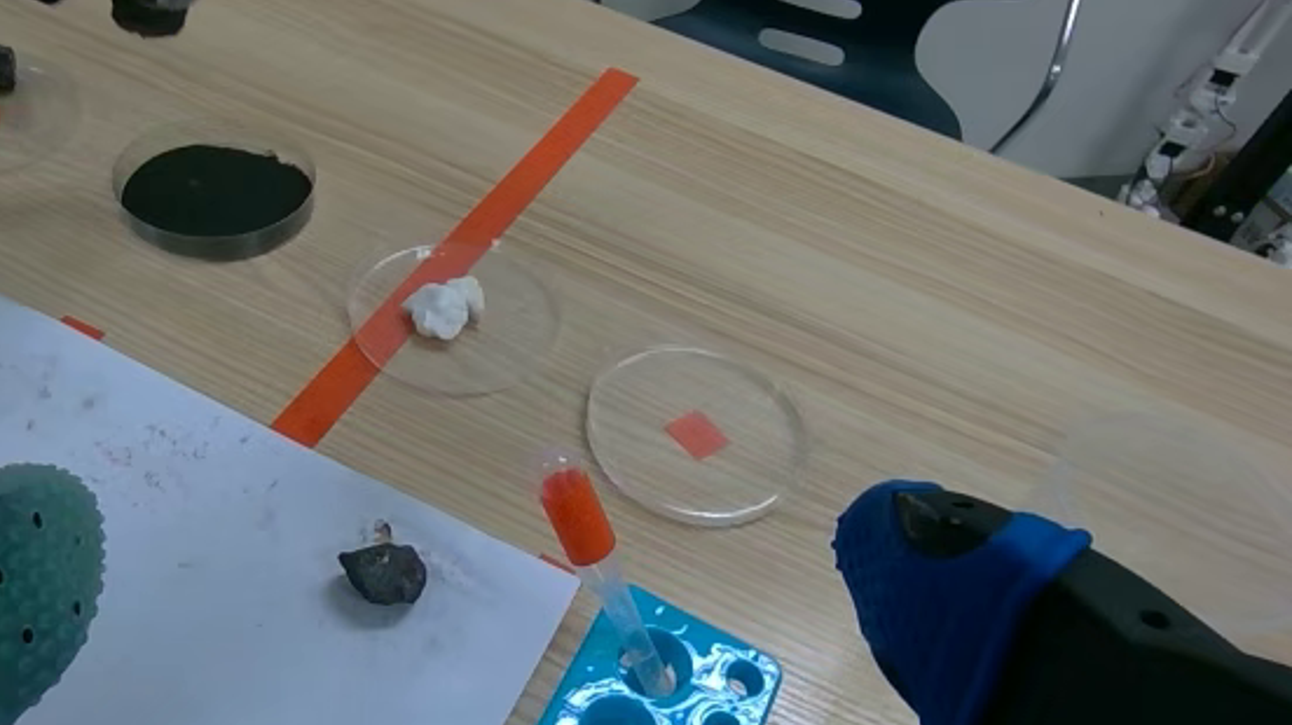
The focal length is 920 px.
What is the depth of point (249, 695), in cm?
29.2
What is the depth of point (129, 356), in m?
0.366
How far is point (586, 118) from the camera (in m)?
0.503
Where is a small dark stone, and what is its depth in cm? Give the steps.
Pixel: (385, 574)
Opposite edges: (347, 574), (424, 574)
Span in the image = 424 − 347 = 77 px
Real span ≈ 2.6 cm
Depth = focal length × real span ÷ span in the image = 920 × 2.6 ÷ 77 = 31.1 cm
